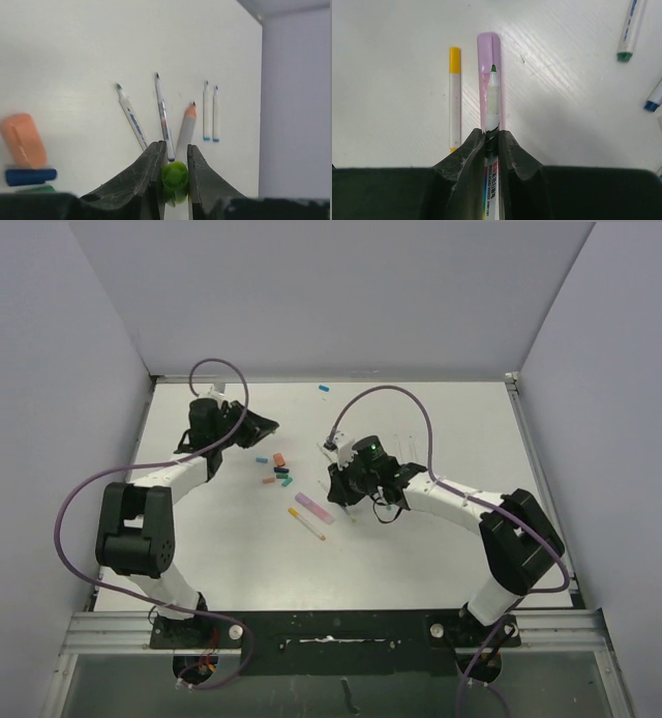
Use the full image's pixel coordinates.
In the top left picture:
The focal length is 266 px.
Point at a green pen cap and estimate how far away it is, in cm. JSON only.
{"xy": [176, 182], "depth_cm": 11.4}
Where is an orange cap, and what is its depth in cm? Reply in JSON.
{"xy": [22, 140], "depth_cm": 20.6}
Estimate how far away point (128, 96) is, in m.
0.326
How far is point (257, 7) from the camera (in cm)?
75.2
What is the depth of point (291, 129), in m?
0.803
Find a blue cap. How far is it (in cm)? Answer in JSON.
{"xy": [30, 175], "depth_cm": 21.8}
